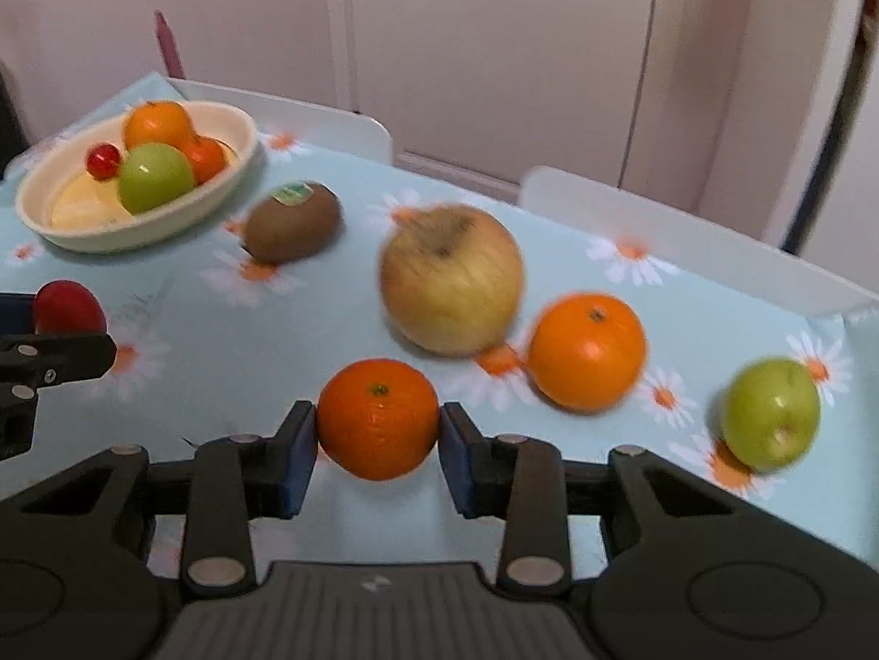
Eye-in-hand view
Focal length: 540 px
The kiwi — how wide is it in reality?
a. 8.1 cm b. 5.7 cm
b
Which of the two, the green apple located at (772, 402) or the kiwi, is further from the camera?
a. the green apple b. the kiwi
b
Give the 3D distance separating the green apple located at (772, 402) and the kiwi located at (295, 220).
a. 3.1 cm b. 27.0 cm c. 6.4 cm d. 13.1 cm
b
